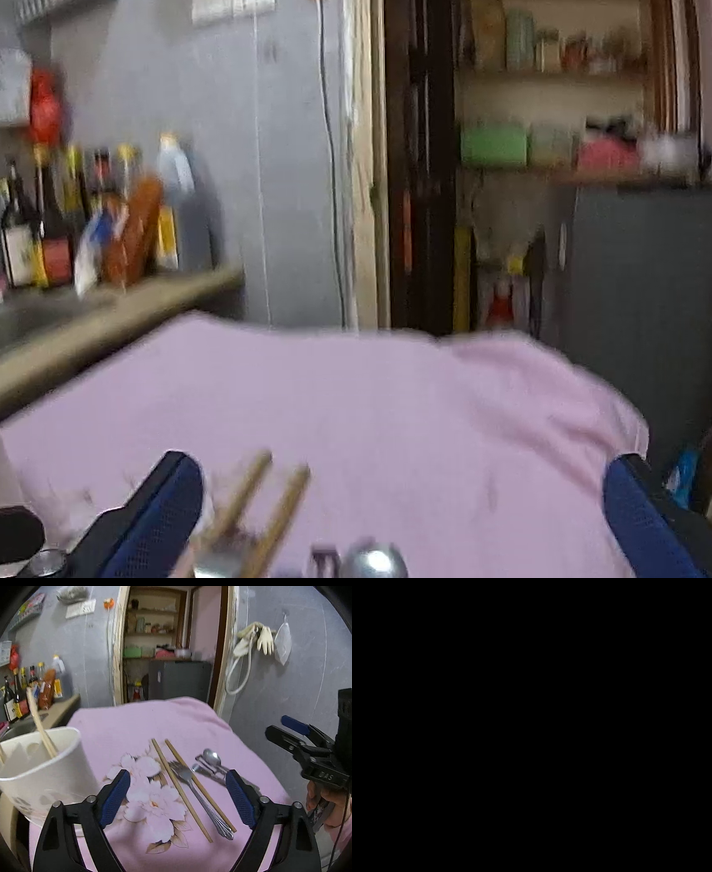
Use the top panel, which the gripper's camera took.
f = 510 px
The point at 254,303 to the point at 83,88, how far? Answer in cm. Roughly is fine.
About 63 cm.
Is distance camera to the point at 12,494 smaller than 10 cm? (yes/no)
No
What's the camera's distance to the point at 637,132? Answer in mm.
Maybe 1655 mm.
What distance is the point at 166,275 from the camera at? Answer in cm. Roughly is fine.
86 cm, roughly.
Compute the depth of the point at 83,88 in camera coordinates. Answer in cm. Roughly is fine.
Depth: 95 cm.
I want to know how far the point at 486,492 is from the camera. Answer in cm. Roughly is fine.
It's 29 cm away.
